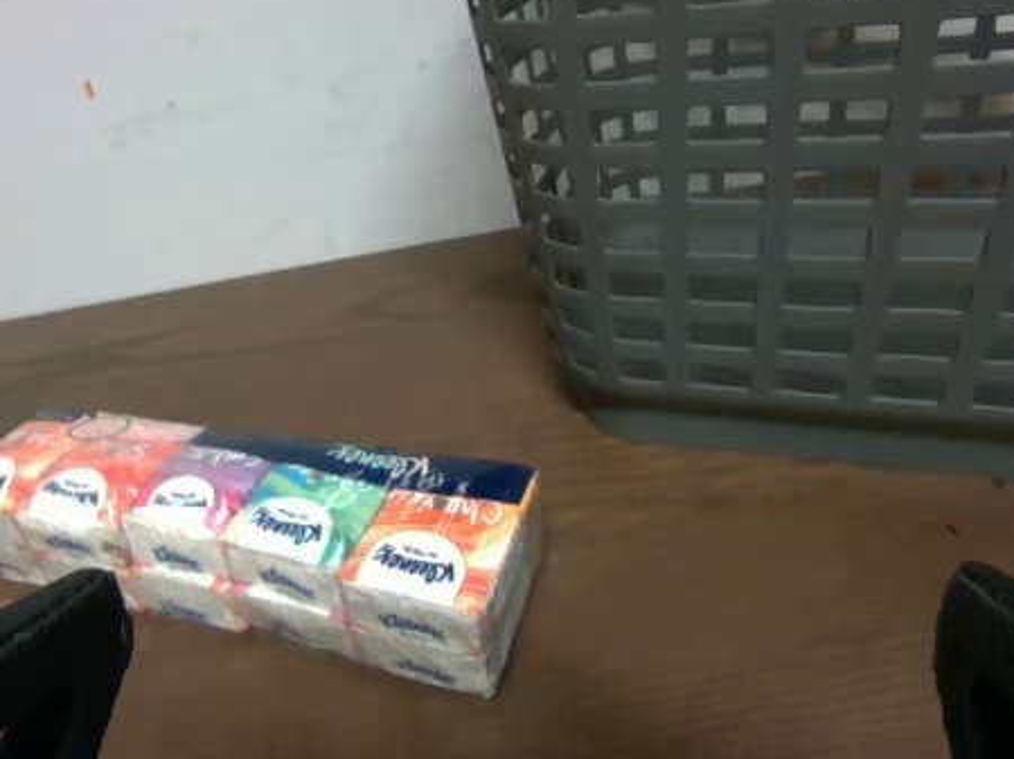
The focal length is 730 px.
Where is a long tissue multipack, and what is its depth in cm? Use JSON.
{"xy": [357, 548], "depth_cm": 25.6}
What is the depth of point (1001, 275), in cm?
25.6
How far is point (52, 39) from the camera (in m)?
0.509
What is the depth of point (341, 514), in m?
0.268
